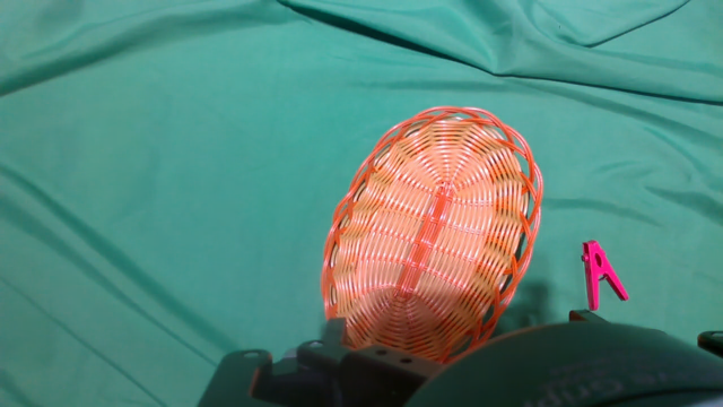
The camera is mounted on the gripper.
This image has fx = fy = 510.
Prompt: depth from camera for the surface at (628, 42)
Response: Approximately 42.0 cm

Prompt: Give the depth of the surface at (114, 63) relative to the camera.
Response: Approximately 43.1 cm

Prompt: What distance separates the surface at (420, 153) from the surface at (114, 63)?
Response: Approximately 26.7 cm

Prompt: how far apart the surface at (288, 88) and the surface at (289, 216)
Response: Approximately 10.7 cm

